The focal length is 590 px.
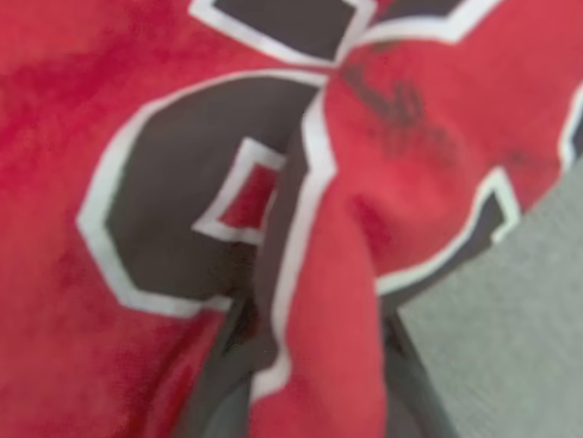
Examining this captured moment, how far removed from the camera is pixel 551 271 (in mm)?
188

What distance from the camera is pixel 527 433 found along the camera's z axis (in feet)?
0.642

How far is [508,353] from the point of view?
0.185 metres

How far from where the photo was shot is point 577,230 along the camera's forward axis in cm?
19.1

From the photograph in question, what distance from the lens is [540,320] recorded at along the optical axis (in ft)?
0.621
